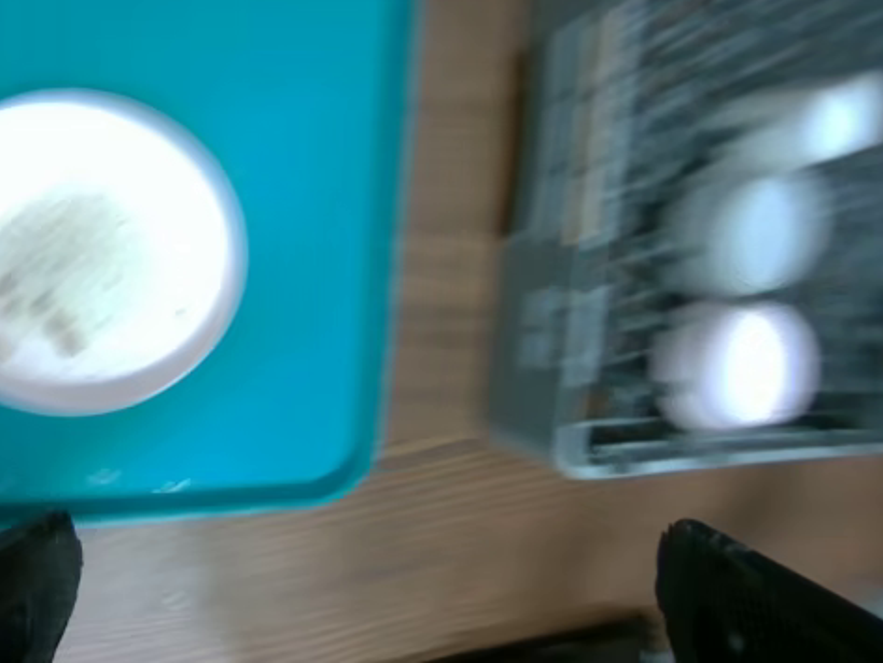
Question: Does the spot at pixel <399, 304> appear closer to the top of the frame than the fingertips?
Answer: yes

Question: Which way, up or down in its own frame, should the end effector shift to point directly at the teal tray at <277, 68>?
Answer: up

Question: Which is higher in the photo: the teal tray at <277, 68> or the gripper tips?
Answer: the teal tray at <277, 68>

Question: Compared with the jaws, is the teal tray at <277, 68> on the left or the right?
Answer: left

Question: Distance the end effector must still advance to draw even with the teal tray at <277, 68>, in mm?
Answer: 381

